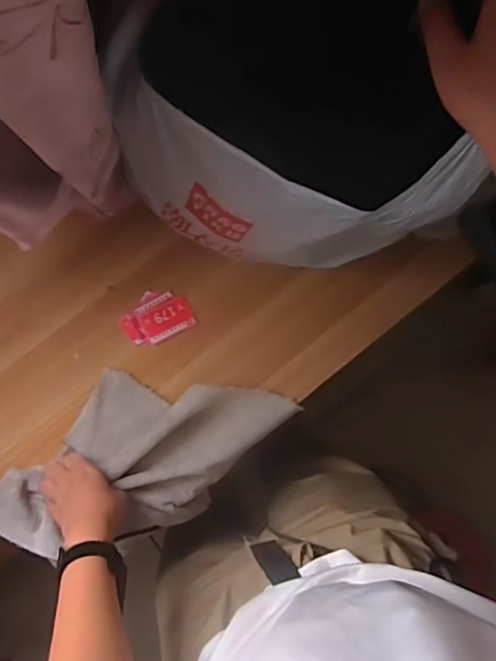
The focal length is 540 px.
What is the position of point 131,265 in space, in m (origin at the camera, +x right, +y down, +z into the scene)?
(-0.164, -0.085, 0.724)

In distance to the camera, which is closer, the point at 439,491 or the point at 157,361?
the point at 157,361

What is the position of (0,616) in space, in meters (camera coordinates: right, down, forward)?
(-0.604, 0.696, 1.212)

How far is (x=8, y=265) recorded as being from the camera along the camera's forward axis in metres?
0.689

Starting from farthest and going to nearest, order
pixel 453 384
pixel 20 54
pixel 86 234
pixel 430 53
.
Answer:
1. pixel 453 384
2. pixel 86 234
3. pixel 430 53
4. pixel 20 54

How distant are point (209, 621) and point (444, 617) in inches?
10.79

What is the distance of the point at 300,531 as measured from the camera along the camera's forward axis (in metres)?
0.636

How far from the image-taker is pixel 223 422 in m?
0.732

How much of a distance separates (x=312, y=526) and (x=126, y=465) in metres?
0.246

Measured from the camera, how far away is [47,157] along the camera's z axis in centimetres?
41.9

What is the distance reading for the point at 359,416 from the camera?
1051 millimetres

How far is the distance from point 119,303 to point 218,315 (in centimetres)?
13.6

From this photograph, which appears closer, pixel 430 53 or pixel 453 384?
pixel 430 53

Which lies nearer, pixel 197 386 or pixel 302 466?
pixel 197 386

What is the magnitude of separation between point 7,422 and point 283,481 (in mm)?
507

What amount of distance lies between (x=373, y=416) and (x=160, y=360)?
48.7cm

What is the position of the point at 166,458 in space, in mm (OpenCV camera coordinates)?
(-116, 177, 715)

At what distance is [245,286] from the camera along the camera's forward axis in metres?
0.749

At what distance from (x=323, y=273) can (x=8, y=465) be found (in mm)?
502

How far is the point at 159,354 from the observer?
2.393 feet

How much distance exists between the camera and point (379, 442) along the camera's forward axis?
3.404 ft

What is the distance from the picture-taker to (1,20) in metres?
0.281

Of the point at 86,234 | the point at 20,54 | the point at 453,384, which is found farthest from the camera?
the point at 453,384
